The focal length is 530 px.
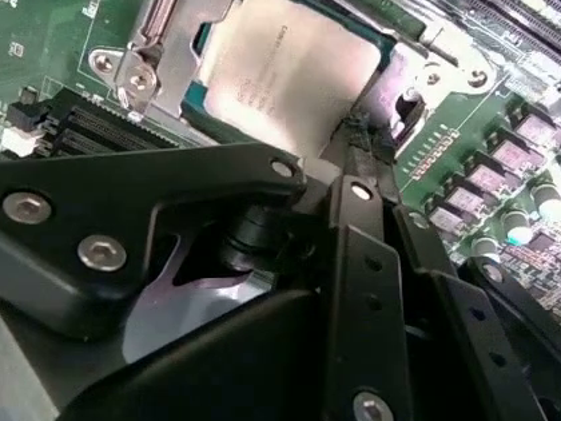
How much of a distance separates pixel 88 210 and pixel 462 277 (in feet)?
0.27

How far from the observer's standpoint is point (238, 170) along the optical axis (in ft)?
0.34

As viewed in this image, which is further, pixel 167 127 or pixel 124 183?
pixel 167 127

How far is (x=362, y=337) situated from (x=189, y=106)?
10.6cm

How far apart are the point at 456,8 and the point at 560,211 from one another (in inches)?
2.82

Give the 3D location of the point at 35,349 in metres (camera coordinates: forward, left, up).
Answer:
(0.069, 0.031, -0.018)

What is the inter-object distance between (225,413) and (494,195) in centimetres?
13.2

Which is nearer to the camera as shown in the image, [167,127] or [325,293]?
[325,293]

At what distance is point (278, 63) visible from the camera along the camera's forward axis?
0.468 ft

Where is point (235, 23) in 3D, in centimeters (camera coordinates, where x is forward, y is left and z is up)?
(13.8, 1.2, 4.9)

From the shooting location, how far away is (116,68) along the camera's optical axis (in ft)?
0.53

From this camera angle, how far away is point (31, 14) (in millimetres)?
155

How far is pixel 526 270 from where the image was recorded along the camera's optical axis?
0.616 ft

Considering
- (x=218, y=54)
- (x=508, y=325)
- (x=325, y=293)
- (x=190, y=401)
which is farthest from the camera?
(x=218, y=54)

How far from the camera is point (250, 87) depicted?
0.15 m

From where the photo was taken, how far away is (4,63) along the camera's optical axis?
0.17m

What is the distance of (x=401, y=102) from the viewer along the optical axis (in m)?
0.15
